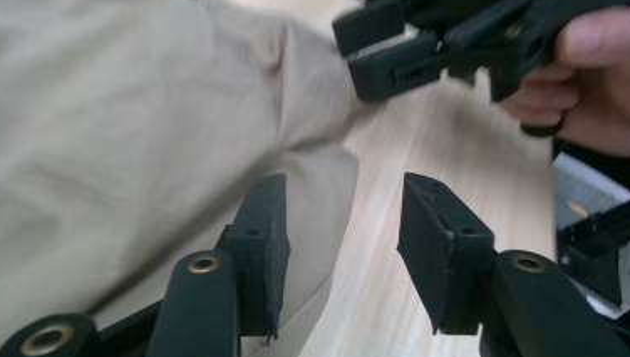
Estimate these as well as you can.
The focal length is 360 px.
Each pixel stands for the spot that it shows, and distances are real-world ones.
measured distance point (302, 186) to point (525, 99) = 13.3 cm
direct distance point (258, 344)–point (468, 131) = 21.0 cm
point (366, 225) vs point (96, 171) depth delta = 5.1 cm
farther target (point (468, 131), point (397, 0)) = point (468, 131)
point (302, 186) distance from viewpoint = 19.0 cm
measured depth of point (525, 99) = 20.3 cm
